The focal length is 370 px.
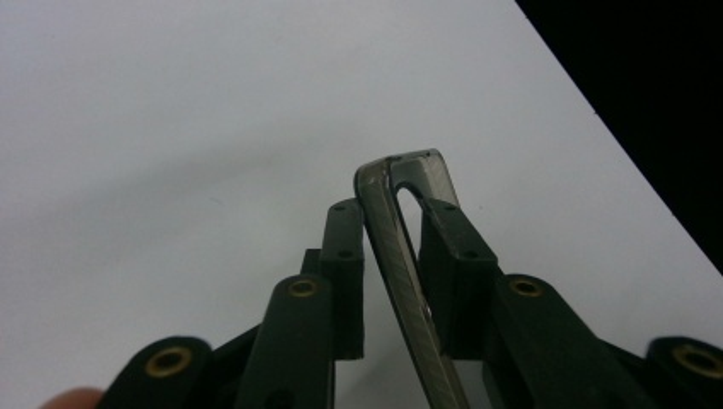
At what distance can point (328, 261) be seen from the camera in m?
0.077

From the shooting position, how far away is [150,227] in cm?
18.5

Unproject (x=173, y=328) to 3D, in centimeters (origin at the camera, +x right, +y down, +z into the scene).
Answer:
(-8.9, 5.8, 17.4)

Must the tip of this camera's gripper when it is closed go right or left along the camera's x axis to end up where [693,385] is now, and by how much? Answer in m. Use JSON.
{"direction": "right", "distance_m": 0.040}

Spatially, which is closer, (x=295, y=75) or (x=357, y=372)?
(x=357, y=372)

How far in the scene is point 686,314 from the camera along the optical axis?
0.320 meters

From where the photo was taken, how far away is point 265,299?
194 mm

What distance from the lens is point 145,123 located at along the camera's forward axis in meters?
0.201

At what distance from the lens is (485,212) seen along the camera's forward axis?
0.272m

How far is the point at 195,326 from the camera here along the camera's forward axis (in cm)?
17.7

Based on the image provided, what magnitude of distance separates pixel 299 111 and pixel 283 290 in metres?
0.189

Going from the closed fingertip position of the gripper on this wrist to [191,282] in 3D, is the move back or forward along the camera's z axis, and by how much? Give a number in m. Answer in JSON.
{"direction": "forward", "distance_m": 0.070}

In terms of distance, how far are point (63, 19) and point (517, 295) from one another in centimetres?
26.4

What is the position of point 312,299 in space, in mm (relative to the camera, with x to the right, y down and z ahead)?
(-9, 17, 67)

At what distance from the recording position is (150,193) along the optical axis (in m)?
0.190

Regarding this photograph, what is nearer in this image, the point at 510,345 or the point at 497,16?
the point at 510,345

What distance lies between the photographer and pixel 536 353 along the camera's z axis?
0.182 ft

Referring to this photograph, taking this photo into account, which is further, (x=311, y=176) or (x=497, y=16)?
(x=497, y=16)

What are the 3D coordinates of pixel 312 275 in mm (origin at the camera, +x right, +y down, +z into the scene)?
(-10, 14, 74)

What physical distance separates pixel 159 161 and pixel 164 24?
0.092m

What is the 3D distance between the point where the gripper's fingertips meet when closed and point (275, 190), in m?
0.120

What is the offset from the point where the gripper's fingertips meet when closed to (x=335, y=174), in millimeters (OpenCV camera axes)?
(-26, -27, 122)

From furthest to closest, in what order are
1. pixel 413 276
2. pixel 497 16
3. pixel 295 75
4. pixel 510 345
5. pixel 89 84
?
1. pixel 497 16
2. pixel 295 75
3. pixel 89 84
4. pixel 413 276
5. pixel 510 345

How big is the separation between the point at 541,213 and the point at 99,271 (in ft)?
0.963

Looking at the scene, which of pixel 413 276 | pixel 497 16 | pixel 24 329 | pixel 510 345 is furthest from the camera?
pixel 497 16

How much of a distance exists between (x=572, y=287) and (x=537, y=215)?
0.059m

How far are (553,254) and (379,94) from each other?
0.181m
